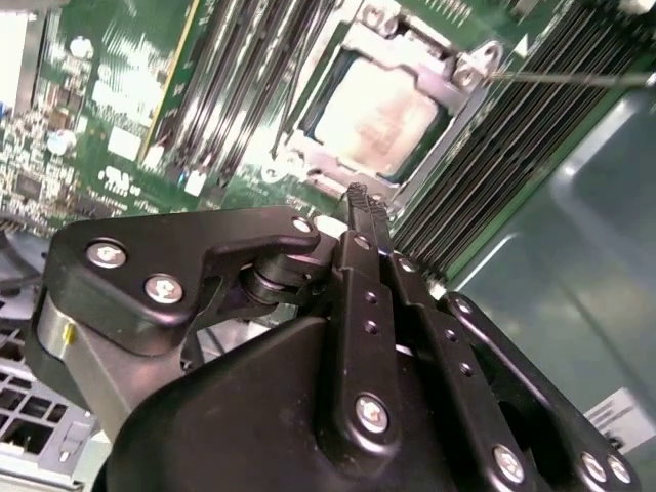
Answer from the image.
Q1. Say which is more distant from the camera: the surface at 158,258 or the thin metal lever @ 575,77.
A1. The thin metal lever @ 575,77.

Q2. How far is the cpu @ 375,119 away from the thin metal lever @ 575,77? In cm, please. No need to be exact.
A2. About 9 centimetres.

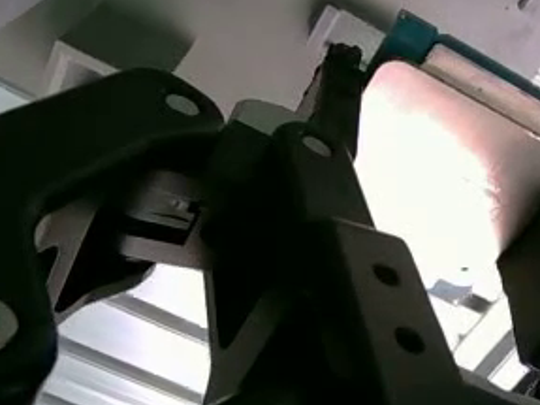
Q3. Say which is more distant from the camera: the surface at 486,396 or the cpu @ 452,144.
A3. The cpu @ 452,144.

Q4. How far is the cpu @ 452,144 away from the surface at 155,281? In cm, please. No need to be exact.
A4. About 22 centimetres.

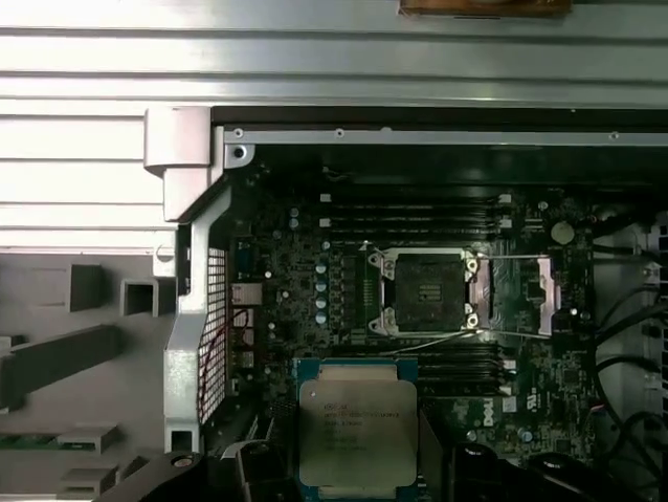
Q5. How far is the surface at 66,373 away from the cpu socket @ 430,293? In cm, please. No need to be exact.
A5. About 28 centimetres.

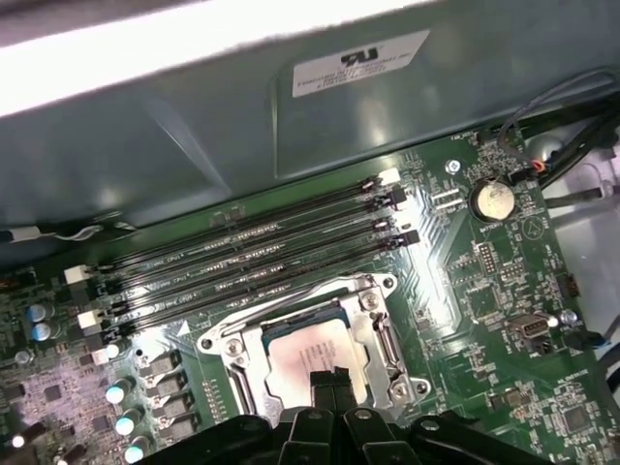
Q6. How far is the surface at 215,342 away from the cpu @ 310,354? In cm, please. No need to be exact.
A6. About 5 centimetres.

